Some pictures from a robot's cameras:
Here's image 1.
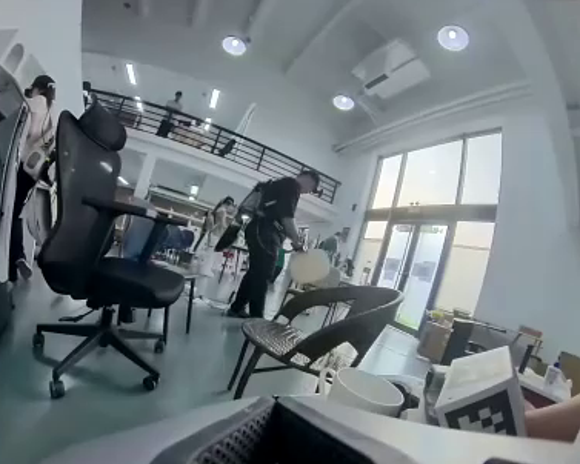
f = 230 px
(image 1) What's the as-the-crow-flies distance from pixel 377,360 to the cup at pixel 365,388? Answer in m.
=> 2.24
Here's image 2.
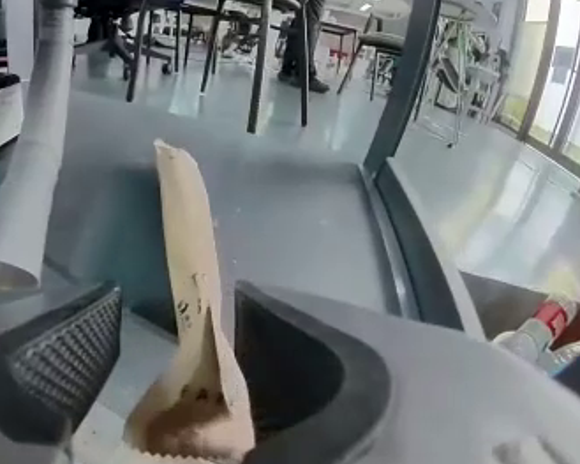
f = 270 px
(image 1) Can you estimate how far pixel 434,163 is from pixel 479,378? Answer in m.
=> 5.94
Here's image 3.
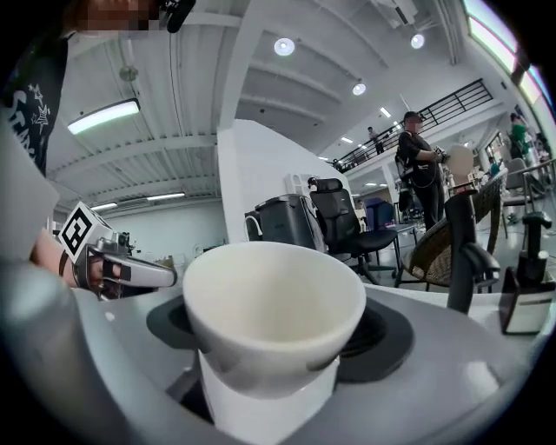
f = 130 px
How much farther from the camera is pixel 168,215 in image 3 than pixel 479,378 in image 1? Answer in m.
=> 3.91
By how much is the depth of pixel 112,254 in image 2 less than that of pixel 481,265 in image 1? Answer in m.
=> 3.26
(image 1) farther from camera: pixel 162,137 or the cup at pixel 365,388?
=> pixel 162,137
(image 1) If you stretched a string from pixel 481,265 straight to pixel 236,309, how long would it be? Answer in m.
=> 3.98
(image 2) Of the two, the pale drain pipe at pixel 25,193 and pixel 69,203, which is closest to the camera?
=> pale drain pipe at pixel 25,193
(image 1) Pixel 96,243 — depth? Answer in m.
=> 0.57
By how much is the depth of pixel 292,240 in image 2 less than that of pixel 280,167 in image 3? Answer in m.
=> 2.82
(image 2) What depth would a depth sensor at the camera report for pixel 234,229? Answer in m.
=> 0.19
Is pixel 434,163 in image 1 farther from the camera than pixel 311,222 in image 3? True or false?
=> true
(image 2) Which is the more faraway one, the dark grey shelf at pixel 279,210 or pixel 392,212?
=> pixel 392,212
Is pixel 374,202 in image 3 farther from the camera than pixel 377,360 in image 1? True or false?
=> false
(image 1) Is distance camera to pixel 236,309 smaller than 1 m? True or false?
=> false
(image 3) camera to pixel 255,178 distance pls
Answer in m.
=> 2.70
